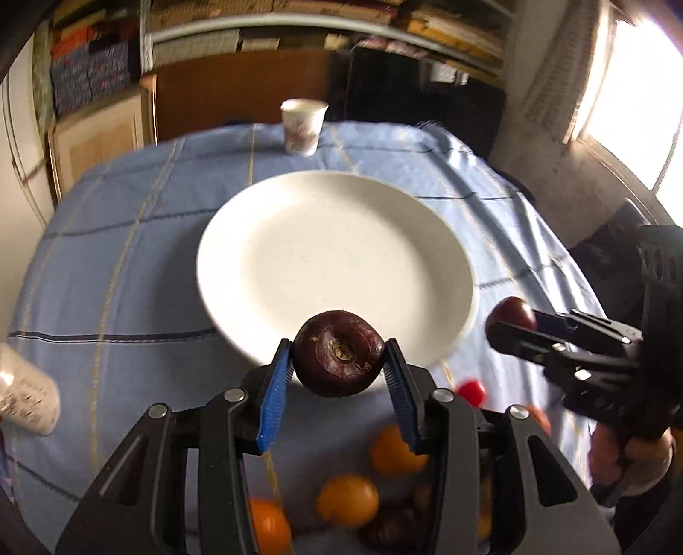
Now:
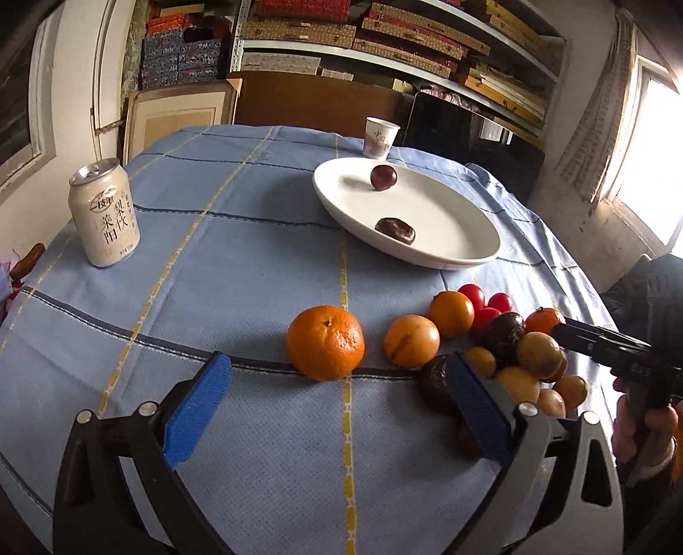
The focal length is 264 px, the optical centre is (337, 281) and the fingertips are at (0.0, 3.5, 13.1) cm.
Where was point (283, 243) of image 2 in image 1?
[183, 378]
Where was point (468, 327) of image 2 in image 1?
[415, 471]
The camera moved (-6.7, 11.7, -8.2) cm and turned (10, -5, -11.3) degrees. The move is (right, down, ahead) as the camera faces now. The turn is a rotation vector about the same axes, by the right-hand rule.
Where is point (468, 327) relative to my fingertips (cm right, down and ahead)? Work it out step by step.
Match in image 1: (415, 471)
Lens distortion: too large to triangulate
Depth ~ 19.0 cm
Right of the camera ~ 10.5 cm
Down from the camera ~ 3.7 cm
From the fingertips = (right, down, depth) - fingertips = (10.5, 3.7, 19.0) - (0.0, 3.5, 13.1) = (10.5, 0.2, 5.9) cm
Would closing now pinch that exact spot? no
